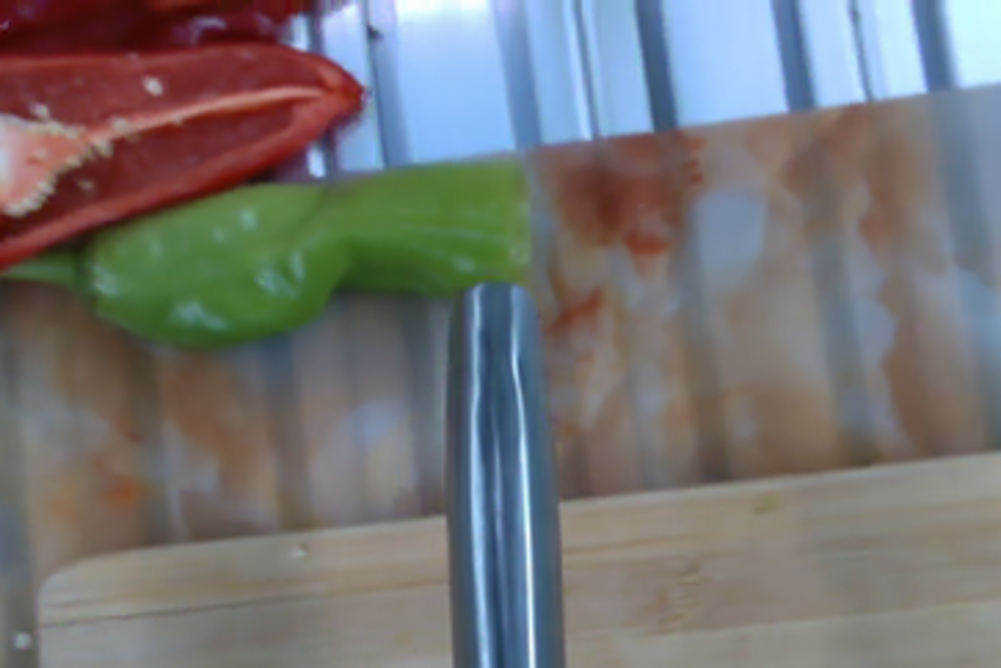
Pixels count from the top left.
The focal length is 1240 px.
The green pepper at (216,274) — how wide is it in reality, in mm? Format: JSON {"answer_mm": 41}
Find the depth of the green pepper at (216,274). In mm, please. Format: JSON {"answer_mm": 338}
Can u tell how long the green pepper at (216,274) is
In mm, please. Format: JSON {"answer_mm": 123}
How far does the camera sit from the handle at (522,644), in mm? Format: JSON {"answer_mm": 158}
